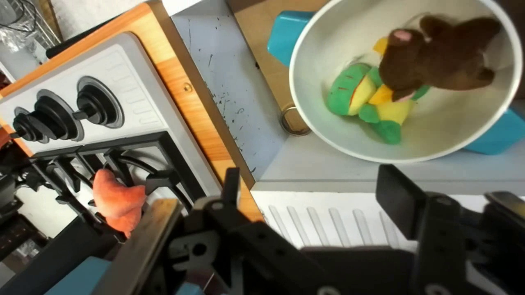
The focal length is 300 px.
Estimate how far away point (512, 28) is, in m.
0.145
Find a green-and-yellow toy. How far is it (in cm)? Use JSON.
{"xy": [357, 92], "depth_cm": 22.6}
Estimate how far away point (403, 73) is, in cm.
19.8
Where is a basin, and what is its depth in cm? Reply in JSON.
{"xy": [227, 87], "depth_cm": 25.2}
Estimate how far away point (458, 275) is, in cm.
7.2
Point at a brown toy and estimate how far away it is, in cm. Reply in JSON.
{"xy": [443, 53], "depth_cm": 17.8}
